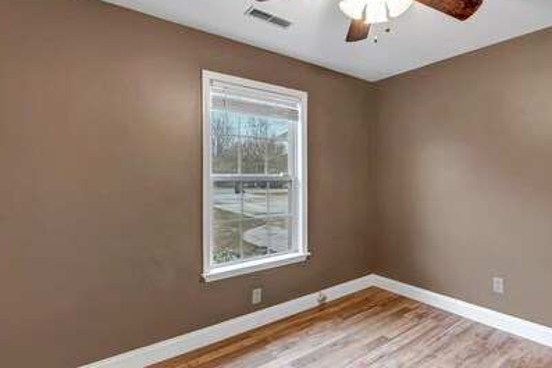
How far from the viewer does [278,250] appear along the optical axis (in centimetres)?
323

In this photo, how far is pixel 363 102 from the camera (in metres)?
3.70

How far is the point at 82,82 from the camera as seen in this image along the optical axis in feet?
7.82

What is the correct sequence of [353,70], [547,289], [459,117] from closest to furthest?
[547,289]
[459,117]
[353,70]

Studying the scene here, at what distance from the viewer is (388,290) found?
3.54 metres

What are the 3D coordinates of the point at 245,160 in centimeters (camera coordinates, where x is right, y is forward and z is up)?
(-22, 303, 21)

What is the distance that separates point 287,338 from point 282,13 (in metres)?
2.49

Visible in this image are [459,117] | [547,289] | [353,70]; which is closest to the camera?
[547,289]

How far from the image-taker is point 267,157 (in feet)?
10.3

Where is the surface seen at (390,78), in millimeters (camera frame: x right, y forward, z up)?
(1326, 3523, 1201)

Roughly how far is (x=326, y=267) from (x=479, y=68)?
7.93 ft

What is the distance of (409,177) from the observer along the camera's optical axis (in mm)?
3331

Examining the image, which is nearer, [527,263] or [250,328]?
[527,263]

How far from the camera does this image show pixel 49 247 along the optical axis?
2.32 meters

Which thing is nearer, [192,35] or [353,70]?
[192,35]

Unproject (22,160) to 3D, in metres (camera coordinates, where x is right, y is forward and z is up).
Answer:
(-1.39, 2.26, 0.14)

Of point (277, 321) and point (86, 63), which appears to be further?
point (277, 321)

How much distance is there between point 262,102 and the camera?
3.04m

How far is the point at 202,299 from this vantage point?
2773 mm

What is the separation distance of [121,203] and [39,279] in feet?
1.94

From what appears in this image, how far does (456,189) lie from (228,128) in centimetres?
216

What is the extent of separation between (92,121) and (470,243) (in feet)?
10.2

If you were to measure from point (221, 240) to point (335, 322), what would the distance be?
4.03 ft
